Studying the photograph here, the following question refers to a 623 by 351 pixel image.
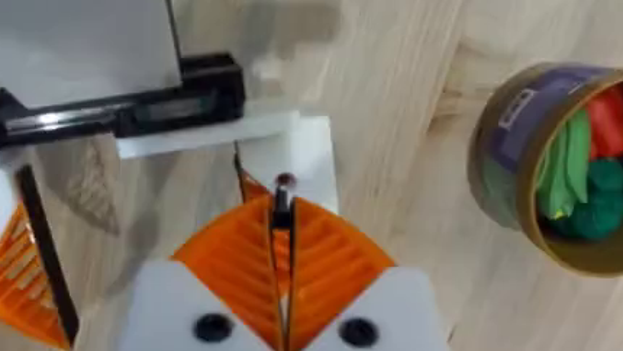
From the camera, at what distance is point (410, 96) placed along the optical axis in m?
0.414

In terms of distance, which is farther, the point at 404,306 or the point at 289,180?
the point at 289,180

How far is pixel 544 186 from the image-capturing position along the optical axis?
0.357 metres

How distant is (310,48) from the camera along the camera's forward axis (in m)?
0.388

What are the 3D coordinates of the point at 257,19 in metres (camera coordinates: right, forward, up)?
(-0.039, 0.375, 0.110)

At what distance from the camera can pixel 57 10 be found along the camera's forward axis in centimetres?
12.8

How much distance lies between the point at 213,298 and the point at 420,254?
0.350 metres

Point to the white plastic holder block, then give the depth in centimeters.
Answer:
[281, 145], 22.2 centimeters

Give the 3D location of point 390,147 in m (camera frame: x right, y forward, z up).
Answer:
(0.061, 0.423, 0.022)

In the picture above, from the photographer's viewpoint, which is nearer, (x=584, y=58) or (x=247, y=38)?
(x=247, y=38)

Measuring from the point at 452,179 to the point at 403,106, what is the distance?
0.076 meters

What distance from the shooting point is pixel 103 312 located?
418mm

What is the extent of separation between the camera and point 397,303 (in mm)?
130

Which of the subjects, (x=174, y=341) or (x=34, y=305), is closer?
(x=174, y=341)

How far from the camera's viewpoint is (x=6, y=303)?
22.6 cm

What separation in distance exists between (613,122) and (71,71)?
13.79 inches

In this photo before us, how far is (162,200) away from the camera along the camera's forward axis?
40.1 cm

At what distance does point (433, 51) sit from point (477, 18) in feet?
0.128

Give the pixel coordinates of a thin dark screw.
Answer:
(281, 202)
